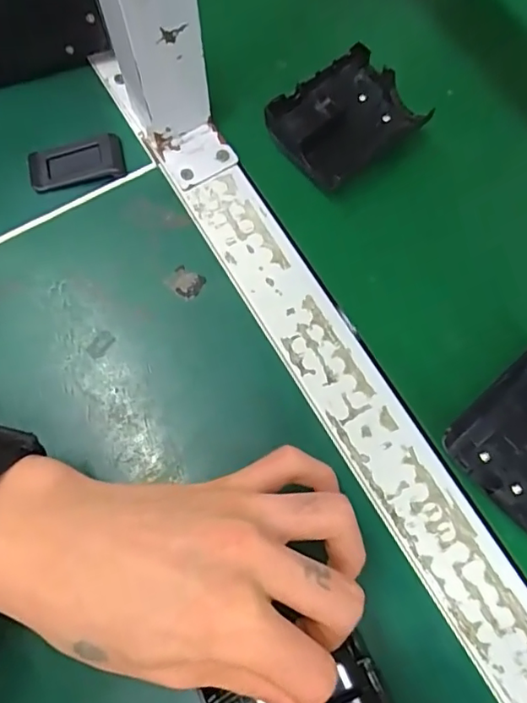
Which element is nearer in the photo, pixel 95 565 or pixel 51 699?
pixel 95 565

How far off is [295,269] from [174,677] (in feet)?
0.681

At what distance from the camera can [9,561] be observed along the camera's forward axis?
0.652 feet

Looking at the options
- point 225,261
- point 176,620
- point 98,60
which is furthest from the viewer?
point 98,60

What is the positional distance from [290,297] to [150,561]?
0.538 feet

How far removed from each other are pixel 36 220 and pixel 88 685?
0.805 ft

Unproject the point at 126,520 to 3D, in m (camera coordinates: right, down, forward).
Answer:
(-0.052, 0.064, 0.206)

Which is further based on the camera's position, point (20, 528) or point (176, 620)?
point (20, 528)

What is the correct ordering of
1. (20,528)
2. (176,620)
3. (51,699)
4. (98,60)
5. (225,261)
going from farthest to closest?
(98,60) > (225,261) > (51,699) > (20,528) > (176,620)

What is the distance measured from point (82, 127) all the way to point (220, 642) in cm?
29.8

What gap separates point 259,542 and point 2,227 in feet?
0.776

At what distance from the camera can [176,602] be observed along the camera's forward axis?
0.184m

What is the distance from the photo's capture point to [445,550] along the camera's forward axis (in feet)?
0.867

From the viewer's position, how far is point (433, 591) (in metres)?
0.259

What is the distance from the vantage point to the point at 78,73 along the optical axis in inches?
13.83

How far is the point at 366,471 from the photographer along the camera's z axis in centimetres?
27.6

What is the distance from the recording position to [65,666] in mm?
249

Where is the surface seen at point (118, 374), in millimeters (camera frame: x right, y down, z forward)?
(-78, 13, 291)

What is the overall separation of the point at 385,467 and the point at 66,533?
0.156 m

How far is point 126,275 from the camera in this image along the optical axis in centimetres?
30.8

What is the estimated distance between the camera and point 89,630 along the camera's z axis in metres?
0.189

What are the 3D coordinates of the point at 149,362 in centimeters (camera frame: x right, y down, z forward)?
(-6.2, 0.6, 29.5)

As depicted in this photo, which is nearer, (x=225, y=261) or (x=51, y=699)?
(x=51, y=699)
